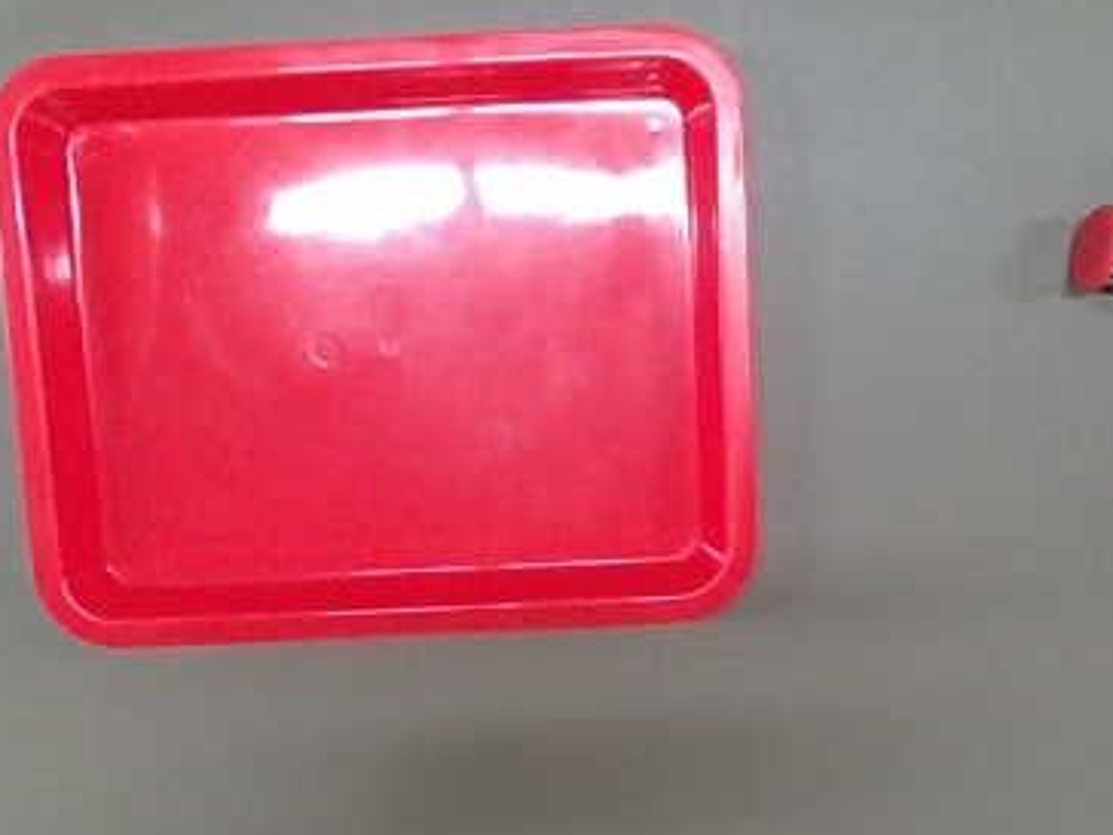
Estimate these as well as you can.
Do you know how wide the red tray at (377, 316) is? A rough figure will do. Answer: I'd say 33 centimetres.
